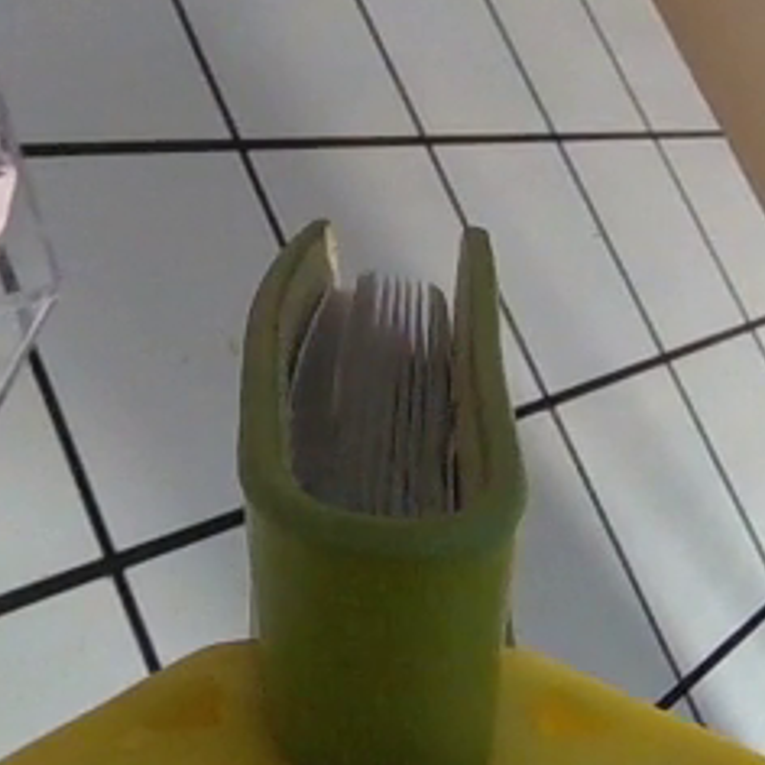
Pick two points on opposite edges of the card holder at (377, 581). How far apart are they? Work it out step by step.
Physical span ≈ 1.4 cm
Edges: (258, 637), (506, 612)
Span in the image = sqrt((506 - 258)^2 + (637 - 612)^2) = 249 px
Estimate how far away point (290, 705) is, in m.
0.072
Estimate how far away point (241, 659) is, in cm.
8.9
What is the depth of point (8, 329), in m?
0.258
